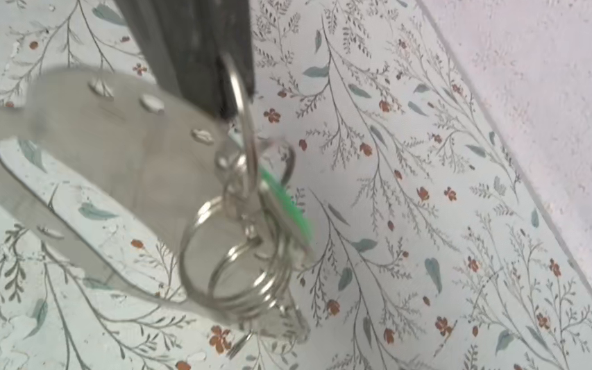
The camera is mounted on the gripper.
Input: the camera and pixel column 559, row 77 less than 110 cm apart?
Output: yes
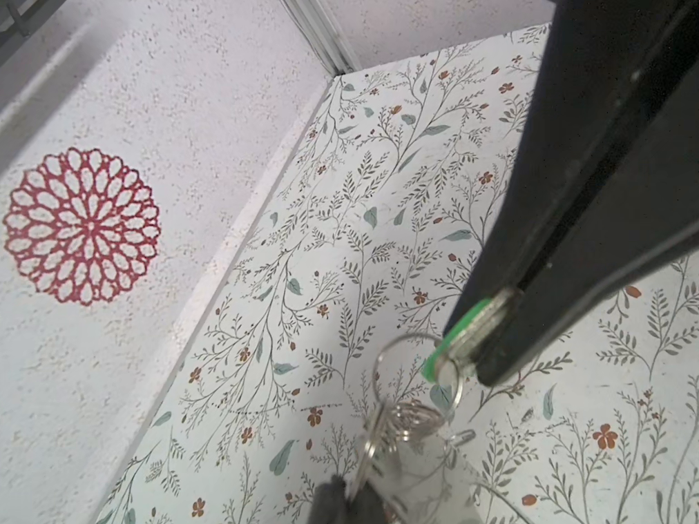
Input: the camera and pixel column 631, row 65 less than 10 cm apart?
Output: yes
